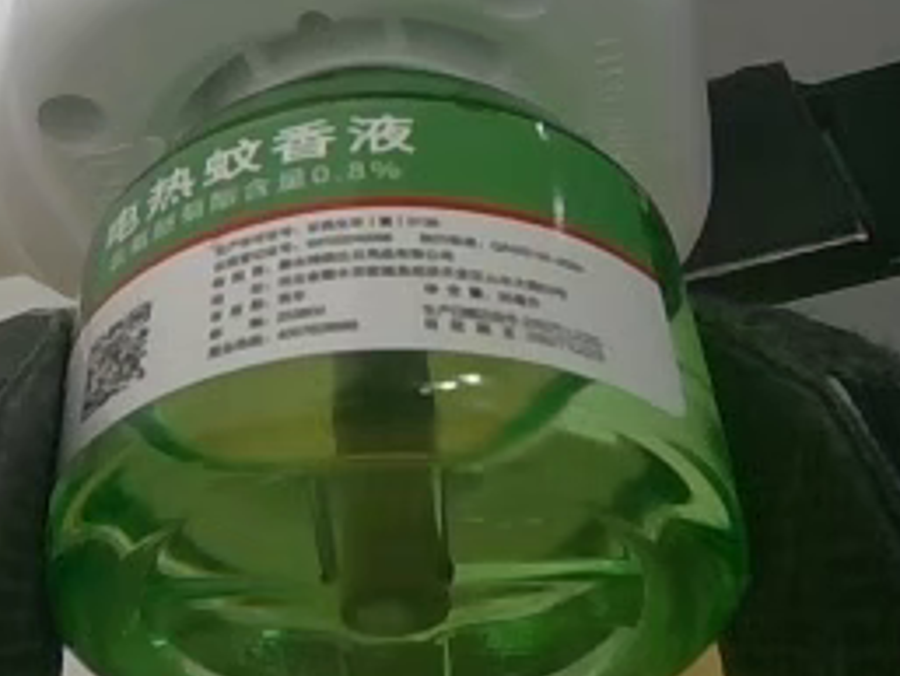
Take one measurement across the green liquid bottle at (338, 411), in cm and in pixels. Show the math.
Physical size ≈ 3.6 cm
Endpoints: (68, 411), (712, 411)
Size in pixels = 712 − 68 = 644 px
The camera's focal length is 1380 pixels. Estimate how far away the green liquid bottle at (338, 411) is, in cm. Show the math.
Distance = focal length × physical size ÷ size in pixels = 1380 × 3.6 ÷ 644 = 7.7 cm
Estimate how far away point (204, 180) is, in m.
0.080
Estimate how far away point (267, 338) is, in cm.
7.1
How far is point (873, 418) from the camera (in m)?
0.070
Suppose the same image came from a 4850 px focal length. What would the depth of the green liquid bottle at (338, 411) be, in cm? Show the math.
Distance = focal length × physical size ÷ size in pixels = 4850 × 3.6 ÷ 644 = 27.1 cm
